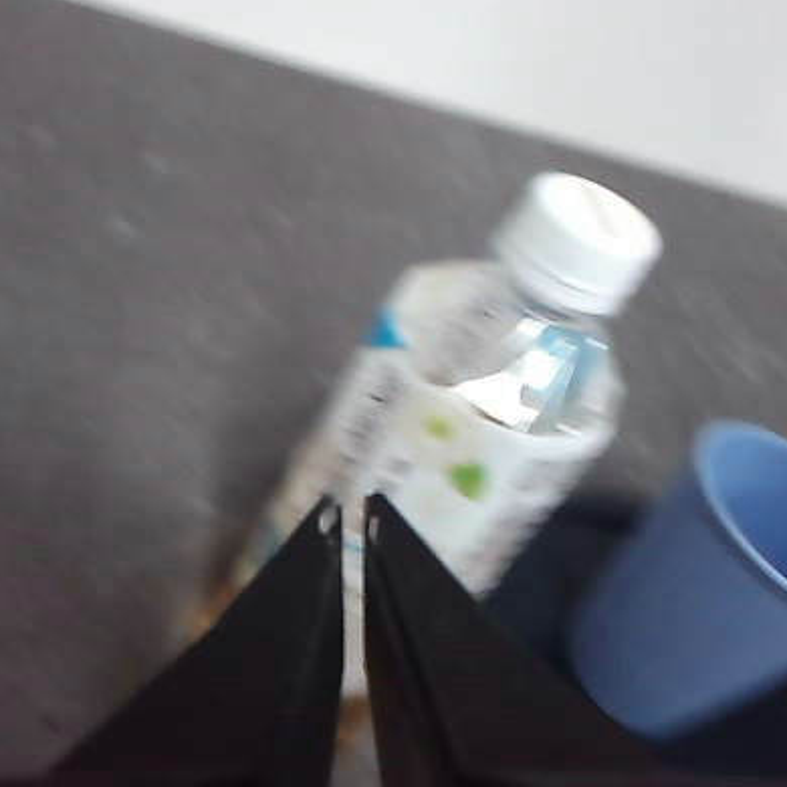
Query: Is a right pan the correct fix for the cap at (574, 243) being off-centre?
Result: yes
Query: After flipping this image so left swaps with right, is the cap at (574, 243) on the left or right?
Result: left
